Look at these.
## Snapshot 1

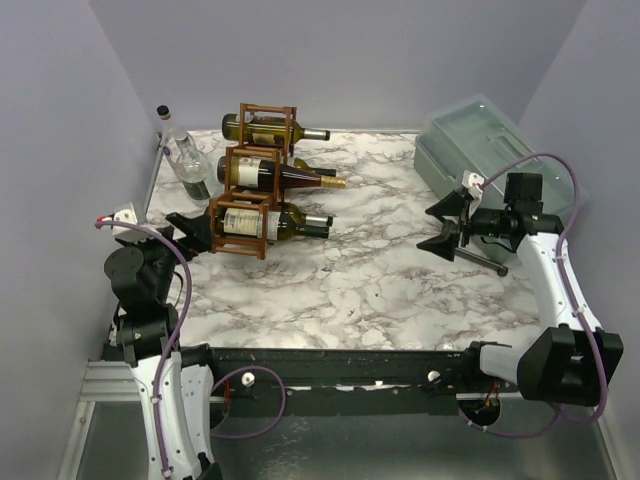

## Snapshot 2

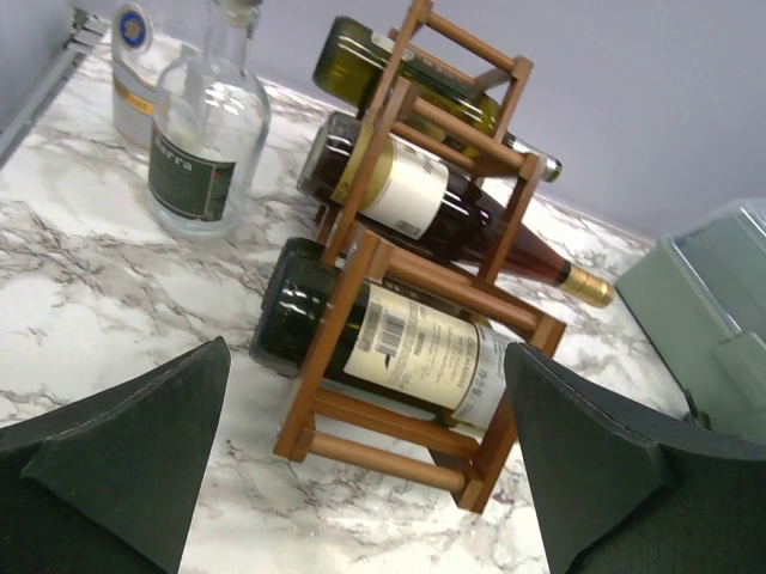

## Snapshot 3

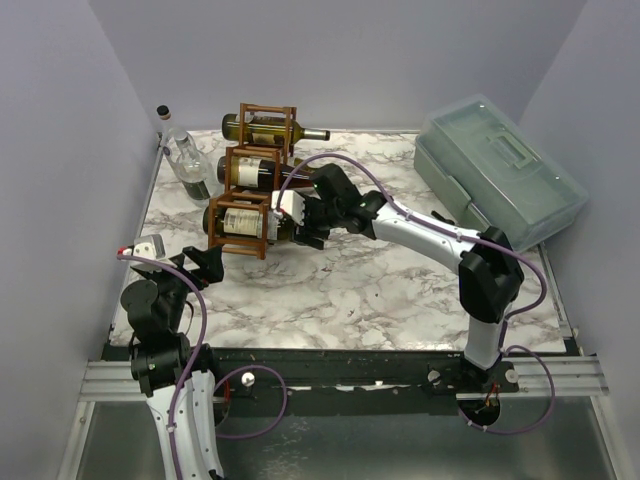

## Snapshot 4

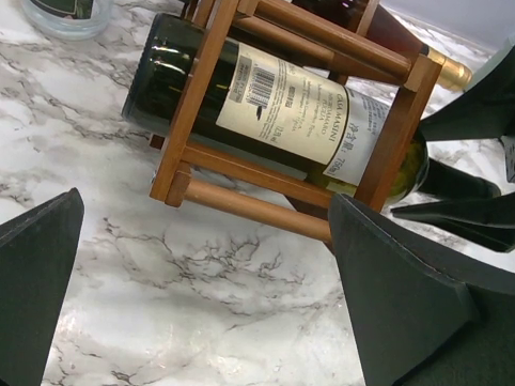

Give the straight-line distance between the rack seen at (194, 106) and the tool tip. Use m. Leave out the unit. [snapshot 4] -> 0.074
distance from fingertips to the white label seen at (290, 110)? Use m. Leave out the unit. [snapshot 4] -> 0.120
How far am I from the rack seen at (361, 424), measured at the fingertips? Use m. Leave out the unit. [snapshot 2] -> 0.135
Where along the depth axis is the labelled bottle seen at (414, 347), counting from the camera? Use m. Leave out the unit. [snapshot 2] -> 0.282
